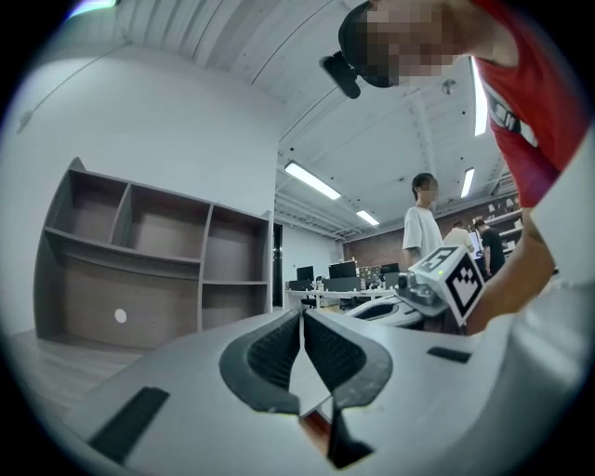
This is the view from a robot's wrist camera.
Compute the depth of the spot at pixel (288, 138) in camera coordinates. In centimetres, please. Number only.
186.8
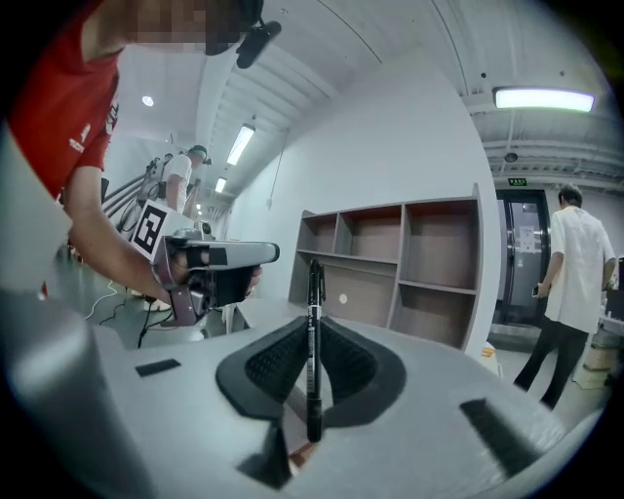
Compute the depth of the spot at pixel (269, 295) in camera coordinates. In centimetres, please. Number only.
147.1
